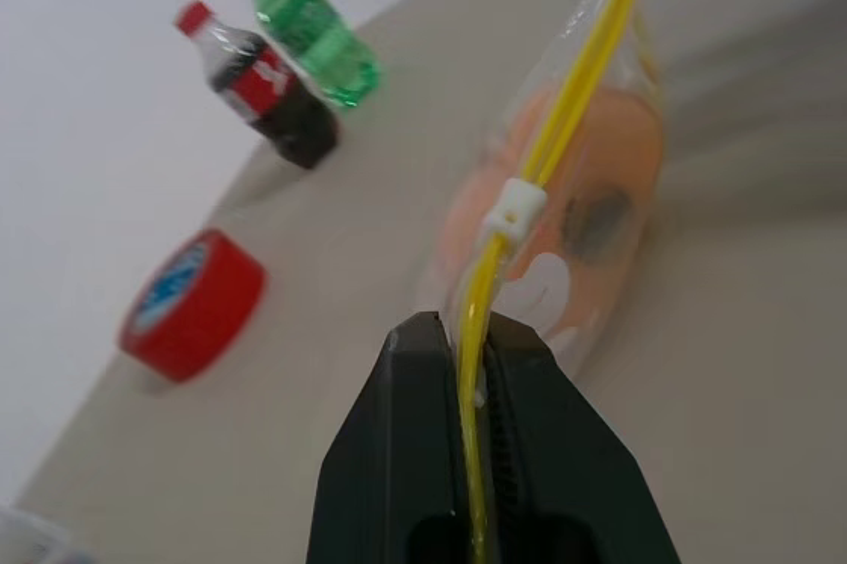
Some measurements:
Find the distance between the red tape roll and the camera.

around 385 millimeters

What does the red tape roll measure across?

around 97 millimeters

